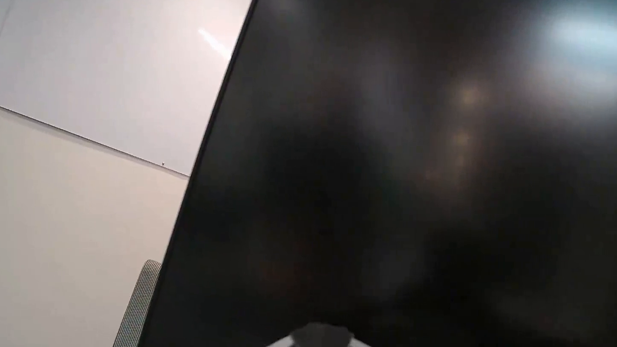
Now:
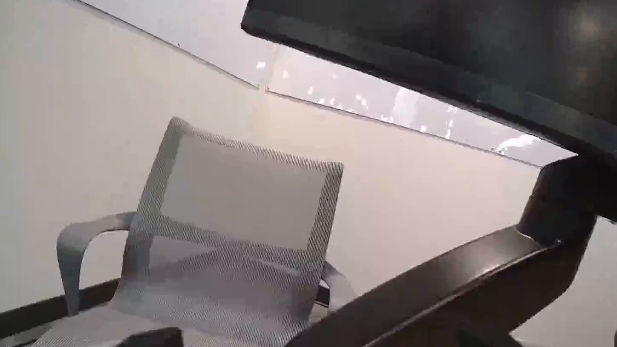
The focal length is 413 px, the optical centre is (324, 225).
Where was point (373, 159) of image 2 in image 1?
hidden
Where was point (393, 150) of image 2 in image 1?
hidden
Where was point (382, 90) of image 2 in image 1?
hidden
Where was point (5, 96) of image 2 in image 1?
out of view
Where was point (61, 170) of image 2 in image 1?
[35, 299]
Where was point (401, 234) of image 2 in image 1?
hidden
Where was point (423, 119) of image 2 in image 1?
hidden
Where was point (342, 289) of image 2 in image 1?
out of view
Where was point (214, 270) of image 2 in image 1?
out of view
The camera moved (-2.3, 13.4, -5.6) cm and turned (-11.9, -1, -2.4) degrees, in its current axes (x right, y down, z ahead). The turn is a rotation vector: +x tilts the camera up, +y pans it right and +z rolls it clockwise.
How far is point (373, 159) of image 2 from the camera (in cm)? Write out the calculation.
In image 1: hidden, so can't triangulate
Depth by eye ≈ 246.6 cm
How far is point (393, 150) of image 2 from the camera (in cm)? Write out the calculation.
In image 1: hidden, so can't triangulate
Depth by eye ≈ 243.4 cm
